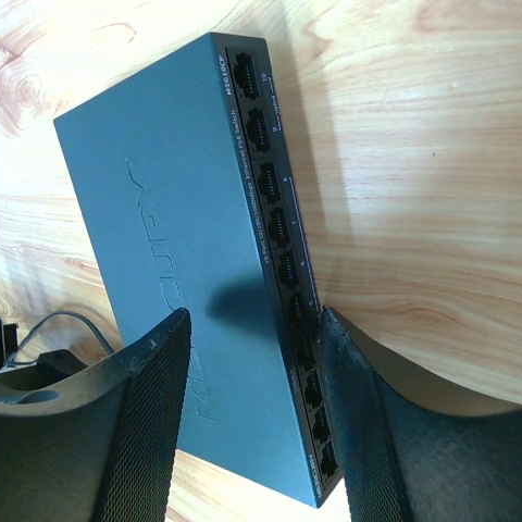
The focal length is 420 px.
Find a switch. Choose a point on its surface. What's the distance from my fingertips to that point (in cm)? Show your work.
Where the fingertips would meet: pixel (256, 316), depth ≈ 14.9 cm
Switch: pixel (176, 251), depth ≈ 15.1 cm
Ahead = object depth - fingertip depth = 15.1 - 14.9 = 0.2 cm
Right of the fingertips ≈ -2.9 cm
Down from the fingertips ≈ -2.3 cm
Distance = √(ahead² + right² + down²) = √(0.2² + (-2.9)² + (-2.3)²) = 3.7 cm
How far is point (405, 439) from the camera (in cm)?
6.3
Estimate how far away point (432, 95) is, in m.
0.108
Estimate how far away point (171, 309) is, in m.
0.165
